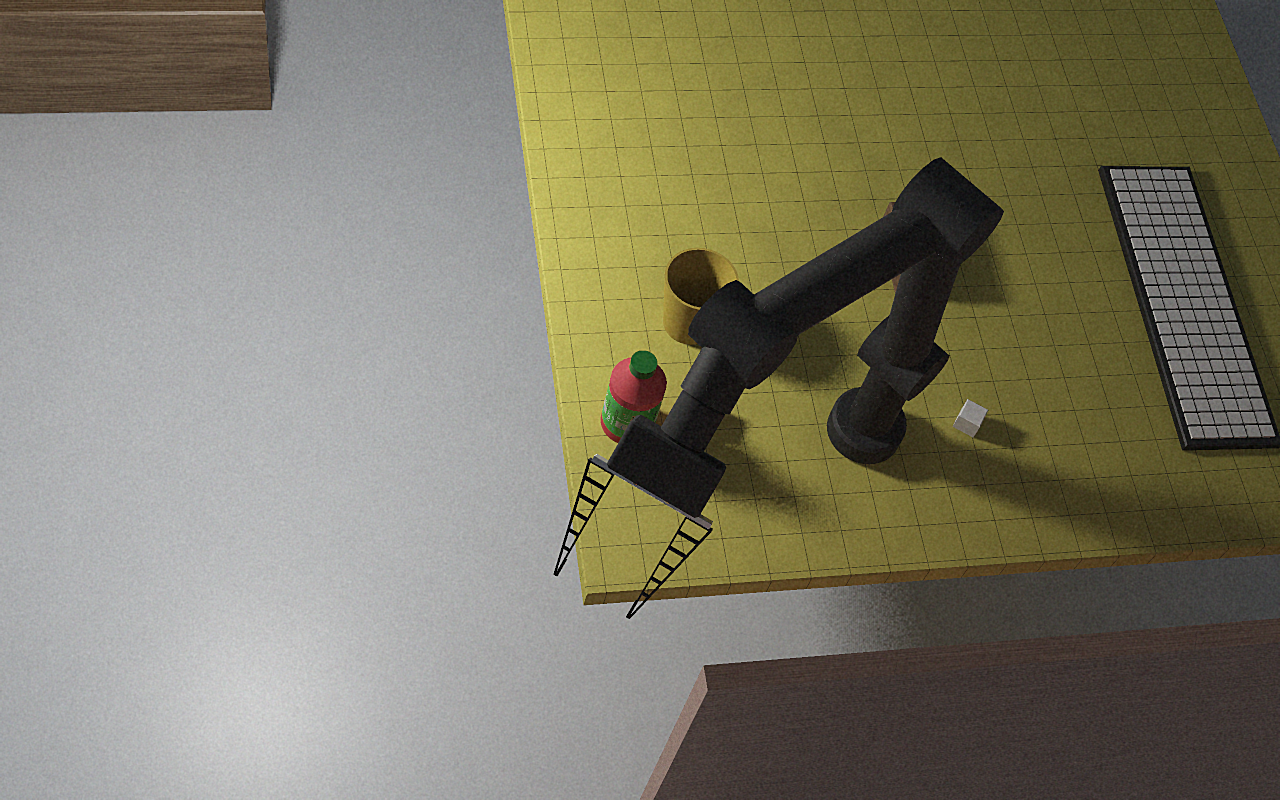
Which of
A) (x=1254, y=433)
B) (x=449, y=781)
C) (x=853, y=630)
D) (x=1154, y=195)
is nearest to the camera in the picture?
(x=1254, y=433)

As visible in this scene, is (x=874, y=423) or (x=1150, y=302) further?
(x=1150, y=302)

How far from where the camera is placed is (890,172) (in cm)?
221.2

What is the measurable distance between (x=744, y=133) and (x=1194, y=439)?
695mm

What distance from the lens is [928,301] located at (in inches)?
65.07

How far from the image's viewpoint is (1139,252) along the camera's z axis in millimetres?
2182

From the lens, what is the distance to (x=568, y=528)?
5.142 ft

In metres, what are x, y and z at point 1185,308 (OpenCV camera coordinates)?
(0.703, -0.118, 2.146)

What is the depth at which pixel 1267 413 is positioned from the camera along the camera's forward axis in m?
2.079

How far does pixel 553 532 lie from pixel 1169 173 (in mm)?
1061

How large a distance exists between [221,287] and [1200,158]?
5.072 ft

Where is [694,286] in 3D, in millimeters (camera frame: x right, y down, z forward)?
(66, -138, 2031)

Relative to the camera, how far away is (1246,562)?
2.776 metres

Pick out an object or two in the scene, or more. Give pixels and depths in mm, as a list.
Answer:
- keyboard (1188, 310): 2144 mm
- cup (693, 287): 2032 mm

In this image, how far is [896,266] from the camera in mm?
1514

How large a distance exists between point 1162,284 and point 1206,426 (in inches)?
8.37

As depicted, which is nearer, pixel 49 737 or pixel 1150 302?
pixel 1150 302

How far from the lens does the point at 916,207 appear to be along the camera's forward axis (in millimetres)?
1510
